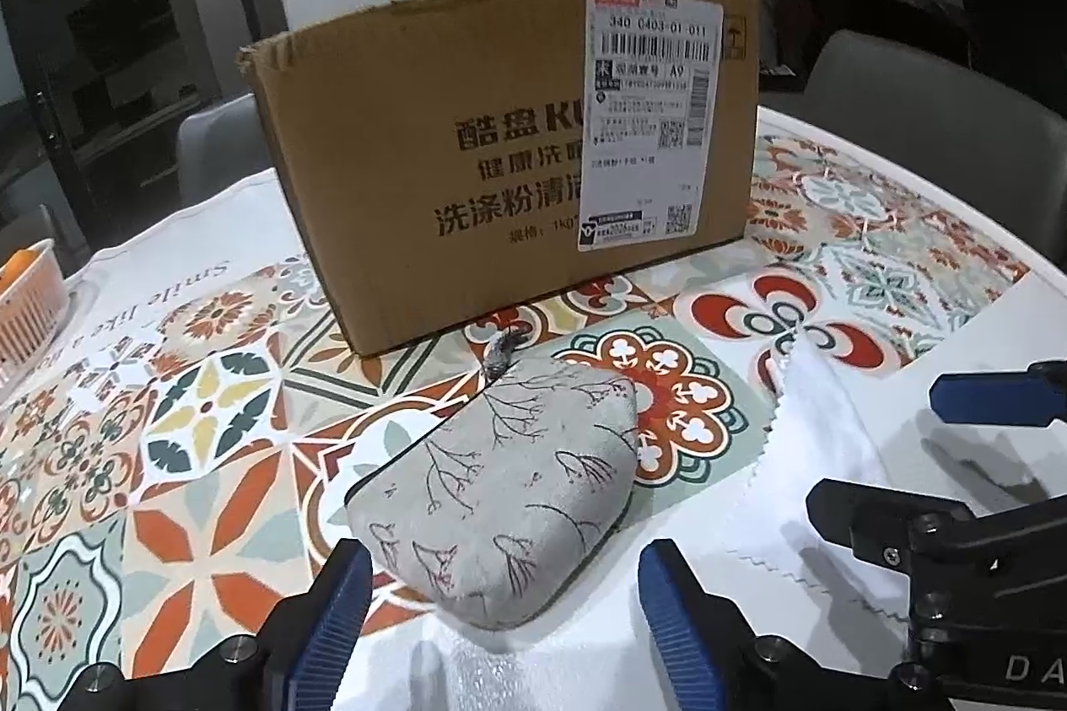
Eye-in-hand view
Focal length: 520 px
Query: Width of the grey soft pouch at (485, 518) please. Give it in centimeters.
Result: From the image, the width of the grey soft pouch at (485, 518) is estimated at 8.5 centimeters.
Query: Now find how far the brown cardboard box at (382, 110) is from the grey soft pouch at (485, 518). Give it in centimeters.
Result: The estimated distance from the brown cardboard box at (382, 110) to the grey soft pouch at (485, 518) is 14.5 centimeters.
Query: Work out how far the brown cardboard box at (382, 110) is from the camera's viewpoint. Give it in centimeters.
Result: The range from the camera to the brown cardboard box at (382, 110) is 16.0 centimeters.
